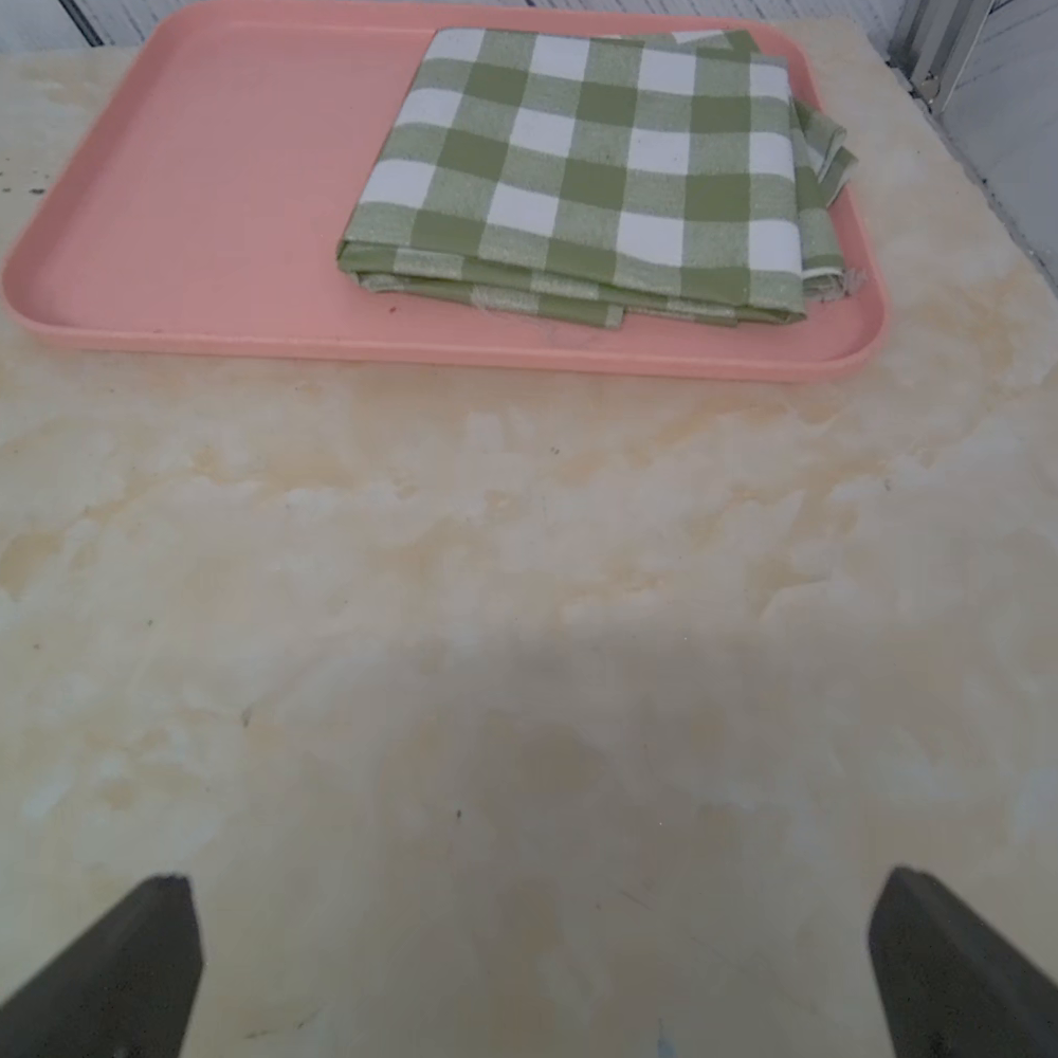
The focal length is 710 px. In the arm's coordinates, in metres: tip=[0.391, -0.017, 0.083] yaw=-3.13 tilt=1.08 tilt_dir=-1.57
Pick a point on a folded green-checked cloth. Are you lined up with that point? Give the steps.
Folded green-checked cloth: pixel (596, 172)
Spot straight below the gripper: (536, 933)
Offset right in the image ≈ 0.019 m
Offset up in the image ≈ 0.223 m
Image right, in the arm's axes = (cos(yaw), sin(yaw)) = (cos(-3.13), sin(-3.13)) = (-1.000, -0.012)
Image up, in the arm's axes = (-sin(yaw), cos(yaw)) = (0.012, -1.000)
Move = offset right × image right + offset up × image up = 0.019 × (-1.000, -0.012) + 0.223 × (0.012, -1.000) = (-0.016, -0.223) m
Goal = tip + move = (0.391, -0.017) + (-0.016, -0.223) = (0.375, -0.240) m
Distance to move = √((-0.016)² + (-0.223)²) = 0.224 m
Lined up (within 0.02 m)? 0.224 ≥ 0.02, so no
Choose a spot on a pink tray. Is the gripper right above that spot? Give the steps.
Pink tray: pixel (200, 172)
Spot straight below the gripper: (536, 933)
Offset right in the image ≈ -0.133 m
Offset up in the image ≈ 0.235 m
Image right, in the arm's axes = (cos(yaw), sin(yaw)) = (cos(-3.13), sin(-3.13)) = (-1.000, -0.012)
Image up, in the arm's axes = (-sin(yaw), cos(yaw)) = (0.012, -1.000)
Move = offset right × image right + offset up × image up = -0.133 × (-1.000, -0.012) + 0.235 × (0.012, -1.000) = (0.136, -0.233) m
Goal = tip + move = (0.391, -0.017) + (0.136, -0.233) = (0.527, -0.250) m
Distance to move = √(0.136² + (-0.233)²) = 0.270 m
Lined up (within 0.02 m)? 0.270 ≥ 0.02, so no
